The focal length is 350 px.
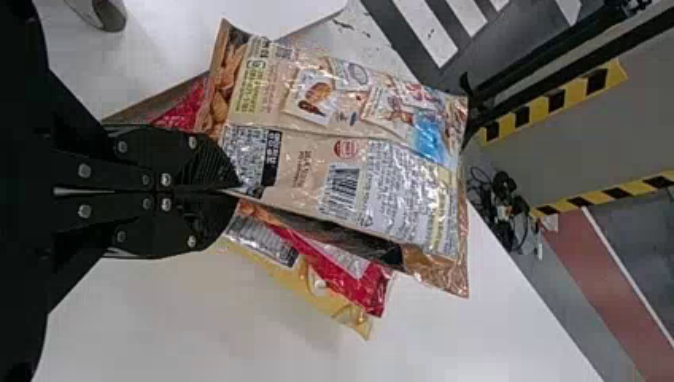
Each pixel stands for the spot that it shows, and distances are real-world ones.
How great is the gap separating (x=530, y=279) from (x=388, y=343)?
6.465ft

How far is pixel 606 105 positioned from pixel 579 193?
538 millimetres

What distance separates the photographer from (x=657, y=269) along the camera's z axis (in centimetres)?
380.6

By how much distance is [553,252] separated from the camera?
2.360m

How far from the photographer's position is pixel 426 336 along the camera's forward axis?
1.548ft

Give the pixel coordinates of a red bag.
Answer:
(369, 287)

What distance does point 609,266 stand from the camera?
277.2cm

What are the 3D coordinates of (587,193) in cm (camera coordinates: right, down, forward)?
(141.8, 2.2, 198.2)

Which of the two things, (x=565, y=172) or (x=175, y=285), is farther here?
(x=565, y=172)

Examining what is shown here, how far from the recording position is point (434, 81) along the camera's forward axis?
2127mm

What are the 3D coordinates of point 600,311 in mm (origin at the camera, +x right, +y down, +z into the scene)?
(1888, 891, 2507)

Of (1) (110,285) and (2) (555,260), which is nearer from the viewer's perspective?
(1) (110,285)

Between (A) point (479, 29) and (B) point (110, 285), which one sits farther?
(A) point (479, 29)

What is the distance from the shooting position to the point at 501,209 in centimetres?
198.3

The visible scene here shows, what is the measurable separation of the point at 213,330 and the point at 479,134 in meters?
2.131

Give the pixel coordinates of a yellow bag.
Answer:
(342, 311)

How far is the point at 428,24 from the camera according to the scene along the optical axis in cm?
232.8

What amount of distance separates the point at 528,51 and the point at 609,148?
84.56 inches

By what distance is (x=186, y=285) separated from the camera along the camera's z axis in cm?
34.6
